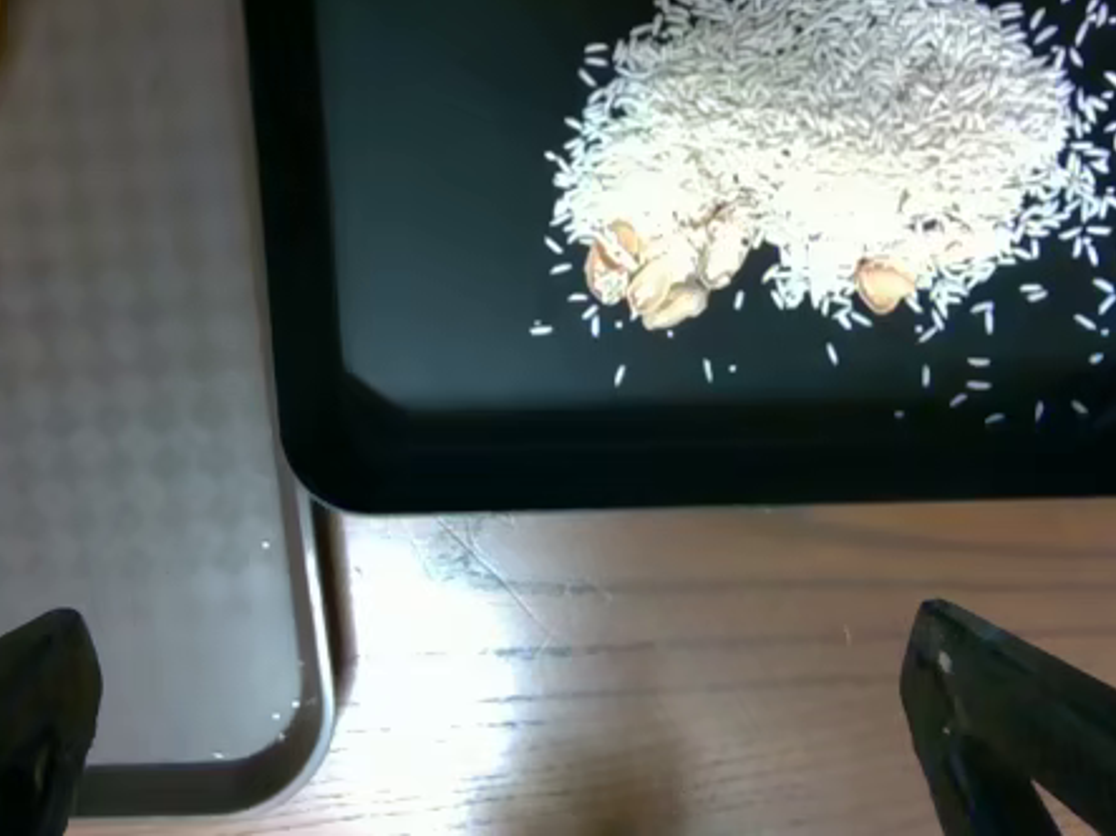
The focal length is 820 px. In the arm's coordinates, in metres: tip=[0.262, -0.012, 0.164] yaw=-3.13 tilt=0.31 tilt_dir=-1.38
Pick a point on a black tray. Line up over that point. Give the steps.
Black tray: pixel (421, 28)
Going straight down, the gripper lands at: (517, 421)
Gap right in the picture ~ -0.031 m
Gap up in the picture ~ 0.122 m
Picture right, in the arm's axes = (cos(yaw), sin(yaw)) = (cos(-3.13), sin(-3.13)) = (-1.000, -0.012)
Picture up, in the arm's axes = (-sin(yaw), cos(yaw)) = (0.012, -1.000)
Move = gap right * picture right + gap up * picture up = -0.031 * (-1.000, -0.012) + 0.122 * (0.012, -1.000) = (0.032, -0.122) m
Goal = tip + move = (0.262, -0.012) + (0.032, -0.122) = (0.294, -0.134) m
Distance to move = sqrt(0.032**2 + (-0.122)**2) = 0.126 m
Lined up before the move (within 0.02 m)? 0.126 >= 0.02, so no
